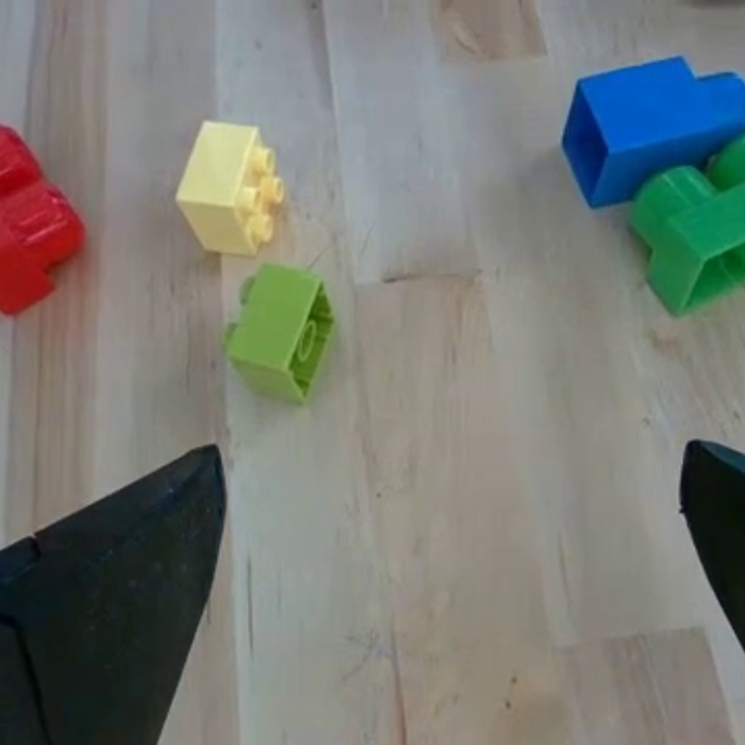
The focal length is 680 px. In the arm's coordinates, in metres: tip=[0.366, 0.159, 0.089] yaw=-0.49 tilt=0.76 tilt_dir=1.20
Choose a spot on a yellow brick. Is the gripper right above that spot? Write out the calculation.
Yellow brick: at (232, 187)
Going straight down, the gripper lands at: (480, 557)
Offset right in the picture ≈ -0.074 m
Offset up in the picture ≈ 0.110 m
Picture right, in the arm's axes = (cos(yaw), sin(yaw)) = (cos(-0.49), sin(-0.49)) = (0.882, -0.471)
Picture up, in the arm's axes = (-sin(yaw), cos(yaw)) = (0.471, 0.882)
Move = offset right * picture right + offset up * picture up = -0.074 * (0.882, -0.471) + 0.110 * (0.471, 0.882) = (-0.013, 0.132) m
Target = tip + move = (0.366, 0.159) + (-0.013, 0.132) = (0.353, 0.291) m
Length of the move = sqrt((-0.013)^2 + 0.132^2) = 0.133 m
Lined up (within 0.02 m)? 0.133 >= 0.02, so no
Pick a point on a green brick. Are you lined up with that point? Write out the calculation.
Green brick: at (725, 224)
Going straight down, the gripper lands at: (480, 557)
Offset right in the picture ≈ 0.077 m
Offset up in the picture ≈ 0.092 m
Picture right, in the arm's axes = (cos(yaw), sin(yaw)) = (cos(-0.49), sin(-0.49)) = (0.882, -0.471)
Picture up, in the arm's axes = (-sin(yaw), cos(yaw)) = (0.471, 0.882)
Move = offset right * picture right + offset up * picture up = 0.077 * (0.882, -0.471) + 0.092 * (0.471, 0.882) = (0.111, 0.045) m
Target = tip + move = (0.366, 0.159) + (0.111, 0.045) = (0.477, 0.204) m
Length of the move = sqrt(0.111^2 + 0.045^2) = 0.120 m
Lined up (within 0.02 m)? 0.120 >= 0.02, so no
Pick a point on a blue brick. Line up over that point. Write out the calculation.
Blue brick: at (654, 116)
Going straight down, the gripper lands at: (480, 557)
Offset right in the picture ≈ 0.062 m
Offset up in the picture ≈ 0.134 m
Picture right, in the arm's axes = (cos(yaw), sin(yaw)) = (cos(-0.49), sin(-0.49)) = (0.882, -0.471)
Picture up, in the arm's axes = (-sin(yaw), cos(yaw)) = (0.471, 0.882)
Move = offset right * picture right + offset up * picture up = 0.062 * (0.882, -0.471) + 0.134 * (0.471, 0.882) = (0.118, 0.089) m
Target = tip + move = (0.366, 0.159) + (0.118, 0.089) = (0.484, 0.248) m
Length of the move = sqrt(0.118^2 + 0.089^2) = 0.148 m
Lined up before the move (within 0.02 m)? 0.148 >= 0.02, so no
